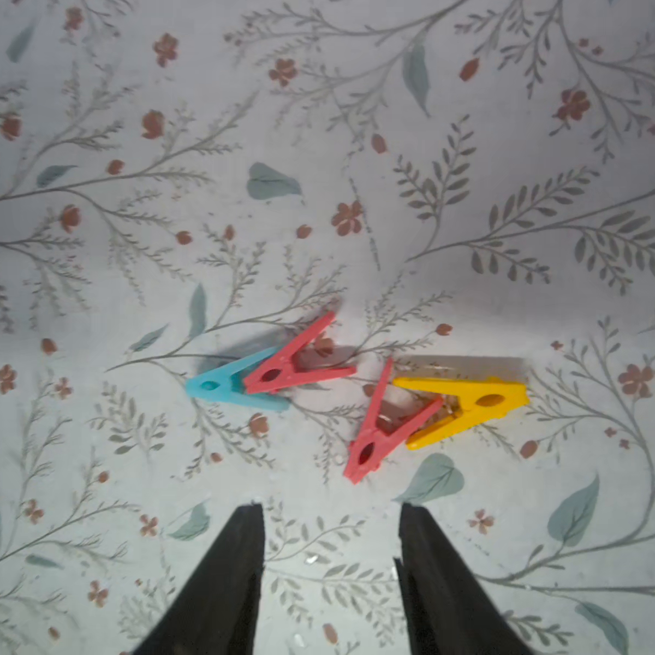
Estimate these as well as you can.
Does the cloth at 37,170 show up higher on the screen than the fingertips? yes
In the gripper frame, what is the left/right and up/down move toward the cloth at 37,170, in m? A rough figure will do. left by 0.19, up by 0.06
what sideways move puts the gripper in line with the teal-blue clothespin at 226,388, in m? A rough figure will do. left by 0.05
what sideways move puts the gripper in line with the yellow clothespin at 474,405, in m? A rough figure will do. right by 0.06
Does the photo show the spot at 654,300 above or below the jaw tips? above
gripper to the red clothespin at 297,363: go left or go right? left
